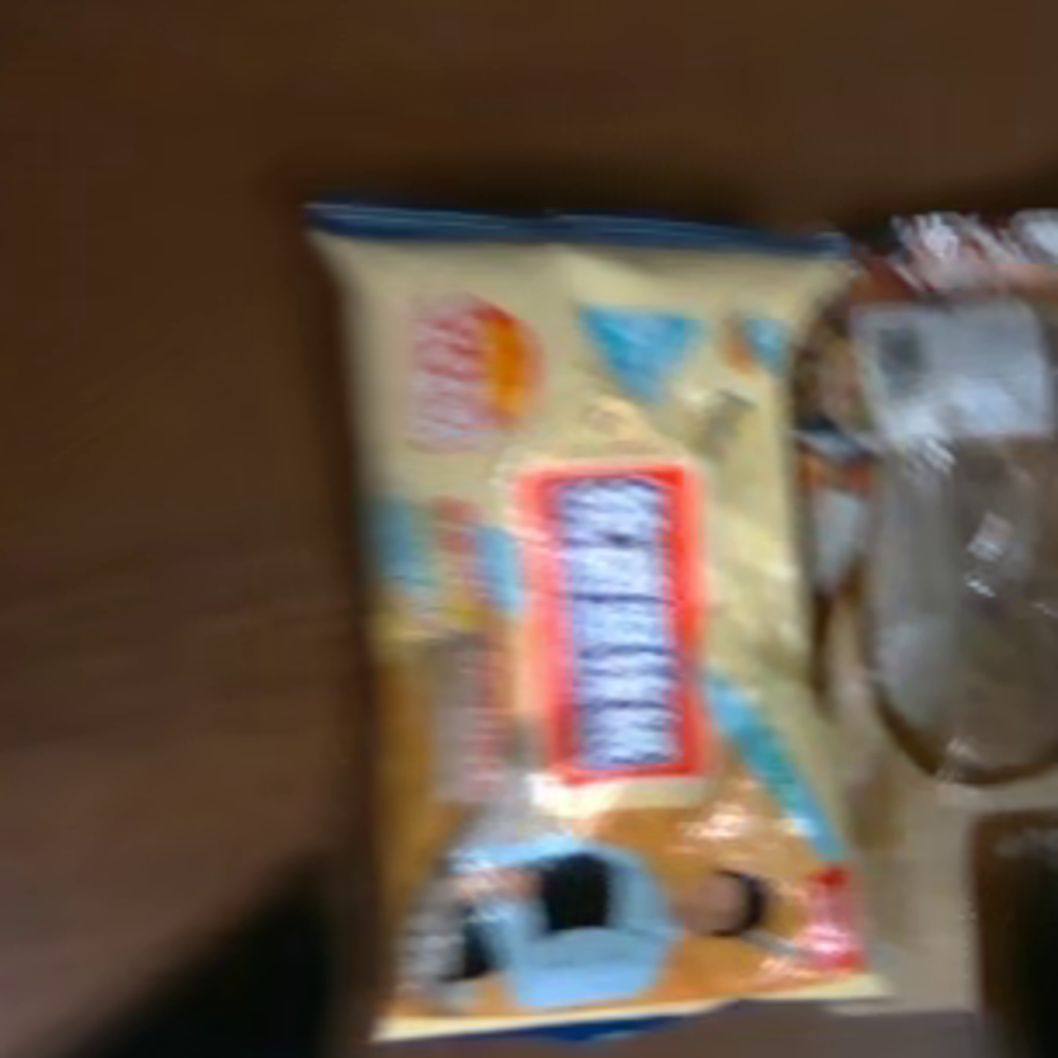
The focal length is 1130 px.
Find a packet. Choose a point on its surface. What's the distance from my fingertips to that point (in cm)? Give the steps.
Where the fingertips would meet: at (673, 901), depth ≈ 9.5 cm
Packet: at (619, 858), depth ≈ 29.1 cm
Ahead = object depth − fingertip depth = 29.1 − 9.5 = 19.6 cm
Right of the fingertips ≈ -1.6 cm
Down from the fingertips ≈ 5.8 cm
Distance = √(ahead² + right² + down²) = √(19.6² + (-1.6)² + 5.8²) = 20.5 cm
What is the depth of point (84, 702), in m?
0.309
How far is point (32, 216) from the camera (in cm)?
31.0
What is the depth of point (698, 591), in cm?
29.3
